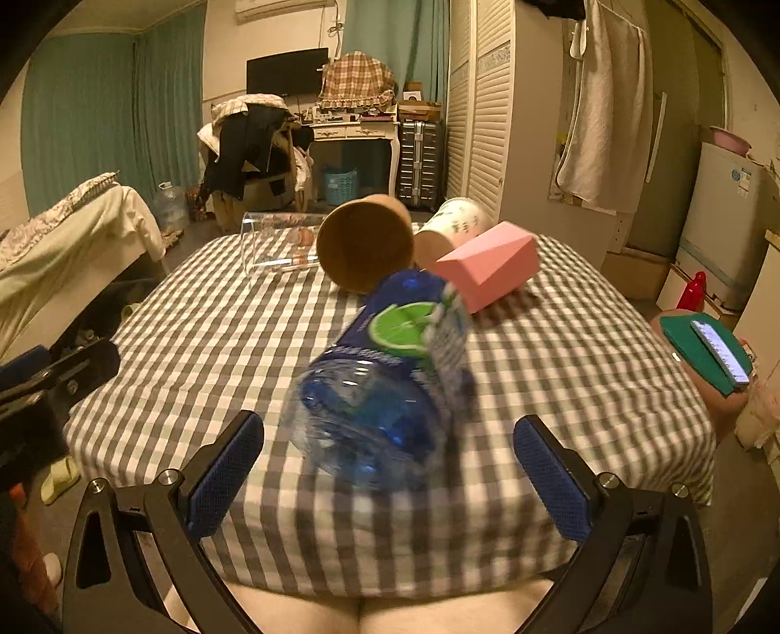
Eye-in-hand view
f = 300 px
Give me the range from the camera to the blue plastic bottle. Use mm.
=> 106
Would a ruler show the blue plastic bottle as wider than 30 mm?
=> yes
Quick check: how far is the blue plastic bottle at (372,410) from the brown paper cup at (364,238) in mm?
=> 220
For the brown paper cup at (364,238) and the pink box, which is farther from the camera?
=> brown paper cup
